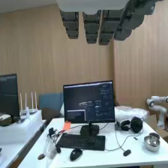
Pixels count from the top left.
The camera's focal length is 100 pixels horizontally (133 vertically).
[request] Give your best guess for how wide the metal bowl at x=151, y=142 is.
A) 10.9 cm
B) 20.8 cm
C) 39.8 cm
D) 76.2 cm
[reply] A
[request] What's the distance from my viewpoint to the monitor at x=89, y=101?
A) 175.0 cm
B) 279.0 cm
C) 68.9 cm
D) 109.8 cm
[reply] D
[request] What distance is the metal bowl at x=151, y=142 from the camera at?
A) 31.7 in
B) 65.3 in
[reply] A
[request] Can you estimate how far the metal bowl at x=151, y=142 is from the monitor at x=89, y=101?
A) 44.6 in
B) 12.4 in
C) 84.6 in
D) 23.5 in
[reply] D
